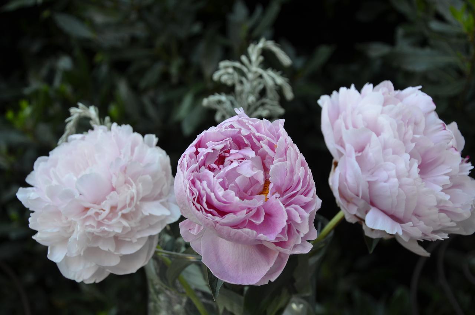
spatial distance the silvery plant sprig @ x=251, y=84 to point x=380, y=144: 142 millimetres
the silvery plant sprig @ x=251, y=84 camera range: 615 millimetres
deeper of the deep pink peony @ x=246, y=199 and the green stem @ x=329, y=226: the green stem
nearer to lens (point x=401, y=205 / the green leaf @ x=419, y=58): point x=401, y=205
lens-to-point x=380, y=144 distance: 522 millimetres
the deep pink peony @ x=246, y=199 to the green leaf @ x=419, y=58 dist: 532 millimetres
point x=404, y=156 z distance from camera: 515 millimetres
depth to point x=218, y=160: 501 millimetres
